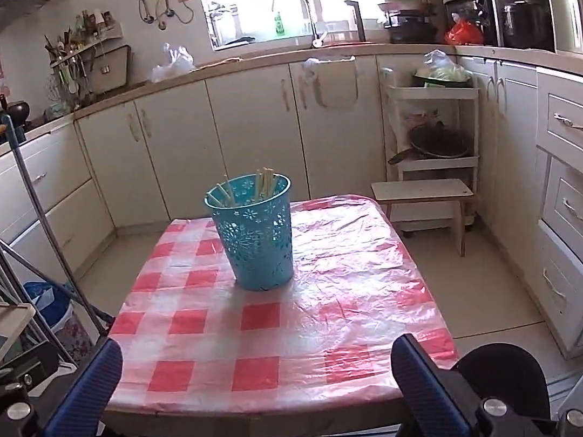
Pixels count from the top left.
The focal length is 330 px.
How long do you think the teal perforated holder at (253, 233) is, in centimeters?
19.8 cm or so.
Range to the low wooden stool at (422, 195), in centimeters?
Its depth is about 107.0 cm.
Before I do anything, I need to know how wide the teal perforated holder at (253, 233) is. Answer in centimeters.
The teal perforated holder at (253, 233): about 10.8 cm.
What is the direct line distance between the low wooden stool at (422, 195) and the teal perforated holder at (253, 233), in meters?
The distance is about 0.857 m.
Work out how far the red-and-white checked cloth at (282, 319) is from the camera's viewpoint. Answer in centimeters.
Roughly 47.5 cm from the viewpoint.
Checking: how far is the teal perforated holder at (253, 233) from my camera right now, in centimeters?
Roughly 47.7 cm from the viewpoint.
